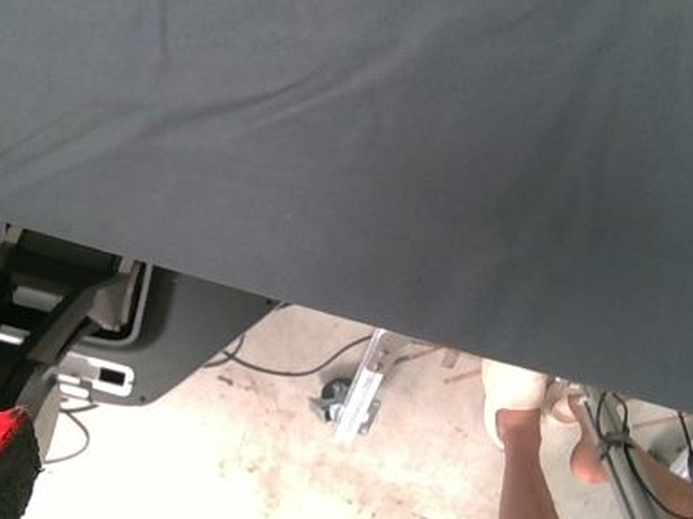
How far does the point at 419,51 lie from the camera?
24.4 centimetres

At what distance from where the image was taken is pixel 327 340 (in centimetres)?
112.7

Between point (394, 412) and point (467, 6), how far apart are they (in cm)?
94.7

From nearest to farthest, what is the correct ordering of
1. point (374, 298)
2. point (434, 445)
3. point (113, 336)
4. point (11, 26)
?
point (11, 26), point (374, 298), point (113, 336), point (434, 445)

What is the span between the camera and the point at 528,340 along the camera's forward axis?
0.30m

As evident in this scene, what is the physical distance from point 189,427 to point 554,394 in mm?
606

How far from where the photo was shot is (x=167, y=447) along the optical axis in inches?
44.09

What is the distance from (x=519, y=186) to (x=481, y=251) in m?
0.03

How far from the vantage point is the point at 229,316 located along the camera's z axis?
0.90 meters

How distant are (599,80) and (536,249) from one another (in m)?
0.07

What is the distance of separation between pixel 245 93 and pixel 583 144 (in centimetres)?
12.6

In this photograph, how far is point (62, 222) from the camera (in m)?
0.28

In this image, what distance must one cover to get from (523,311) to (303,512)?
0.92m

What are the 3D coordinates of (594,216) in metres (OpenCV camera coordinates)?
(0.097, -0.017, 0.276)

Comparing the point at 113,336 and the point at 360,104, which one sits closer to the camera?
the point at 360,104

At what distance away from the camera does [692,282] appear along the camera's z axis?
0.949 feet

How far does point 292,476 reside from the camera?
1.12m

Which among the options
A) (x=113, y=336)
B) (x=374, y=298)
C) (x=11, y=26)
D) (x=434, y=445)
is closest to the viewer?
(x=11, y=26)

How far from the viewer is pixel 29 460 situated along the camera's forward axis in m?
0.09

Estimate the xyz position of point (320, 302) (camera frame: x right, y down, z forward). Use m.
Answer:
(-0.011, 0.018, 0.292)

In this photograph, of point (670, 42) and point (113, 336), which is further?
point (113, 336)

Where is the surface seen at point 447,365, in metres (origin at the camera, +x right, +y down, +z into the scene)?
(0.160, 0.169, 1.125)
